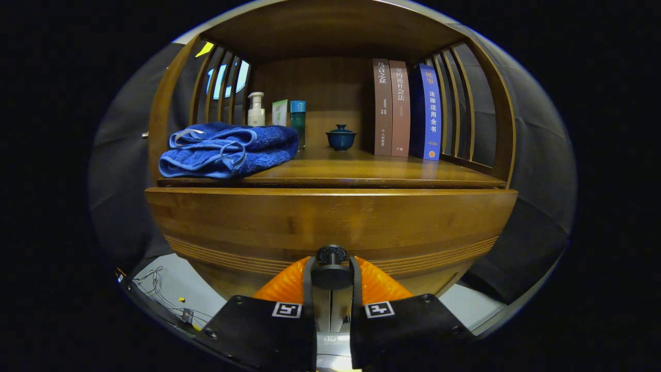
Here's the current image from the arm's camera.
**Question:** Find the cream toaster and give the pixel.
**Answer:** I don't see a cream toaster.

**Question:** How far from the point at (383,90) is the dark lidded cup seen at (341,138)?
**Answer:** About 15.6 cm.

**Question:** I'd like the distance from the camera to the point at (353,119).
**Answer:** Roughly 44.4 cm from the viewpoint.

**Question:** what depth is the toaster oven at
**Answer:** This image doesn't seem to have a toaster oven in it.

**Question:** The teal bottle seen at (298,123) and the point at (253,246): distance?
**Answer:** That's roughly 32.2 cm.

**Question:** depth of the point at (388,242)
**Answer:** I'd estimate 14.9 cm.

